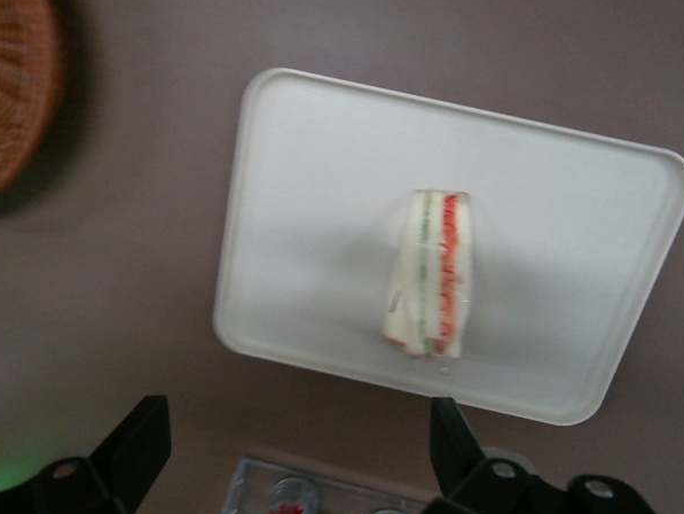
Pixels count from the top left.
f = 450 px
How far is the tray near 309,207 from me, looking through this camera, in inches? Answer: 15.8
Of the spot at 101,205 and the spot at 534,482, which is a longer way from the camera? Answer: spot at 101,205
Not the pixel distance, the real one: how far is the tray near 309,207 from the spot at 563,446, in inches? Answer: 13.7
Tell me the distance from the camera to the spot at 466,150. In inches, please. Answer: 14.8
